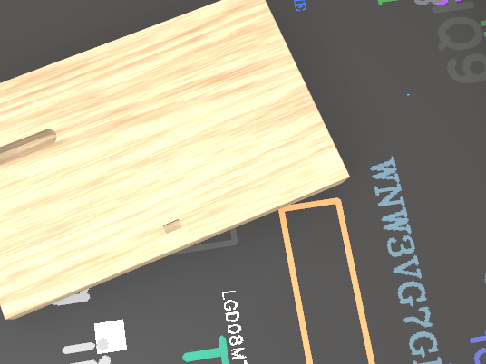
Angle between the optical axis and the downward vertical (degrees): 12°
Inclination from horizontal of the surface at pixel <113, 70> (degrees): 0°
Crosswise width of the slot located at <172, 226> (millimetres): 5 millimeters
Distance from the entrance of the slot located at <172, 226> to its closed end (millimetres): 5 millimeters
